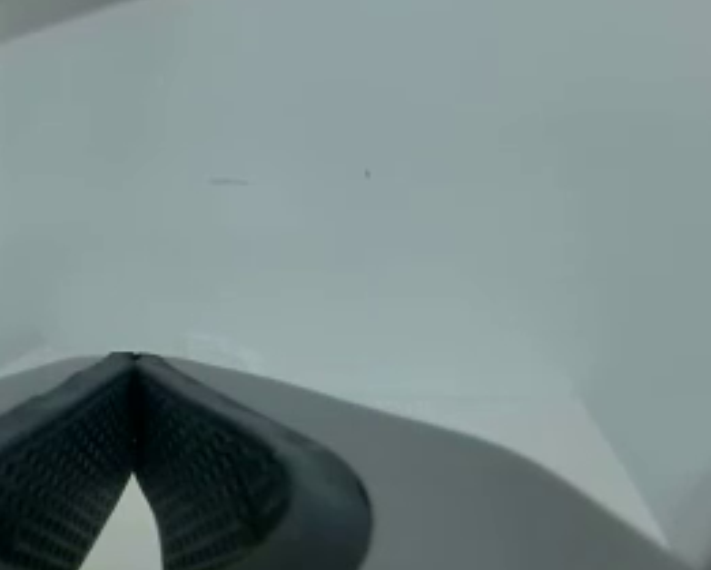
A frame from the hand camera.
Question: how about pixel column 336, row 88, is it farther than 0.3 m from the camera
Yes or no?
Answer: Yes.

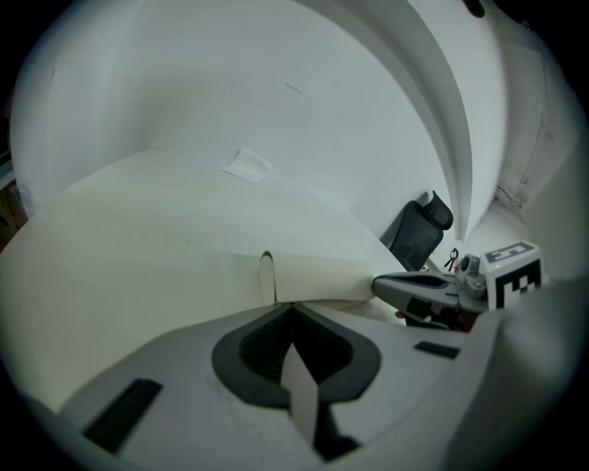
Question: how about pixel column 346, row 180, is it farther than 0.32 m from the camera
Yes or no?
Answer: Yes.

